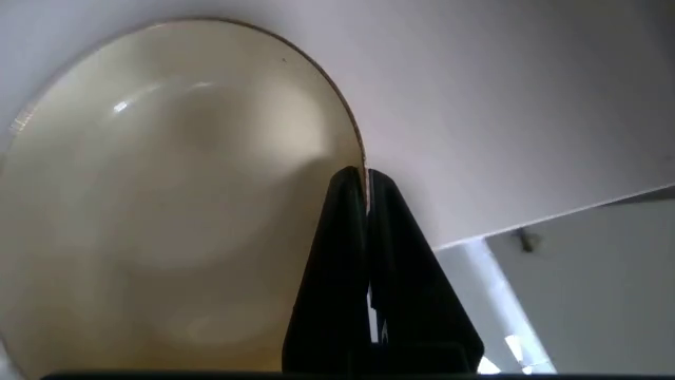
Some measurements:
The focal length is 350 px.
In camera coordinates, pixel (265, 17) has a depth of 16.5 cm.
Looking through the camera, pixel (499, 119) is about 14.7 cm away.
The estimated depth of the plate near (169, 179) from the camera is 16.8 cm.
Pixel (434, 162) has a depth from the camera of 14.8 cm.
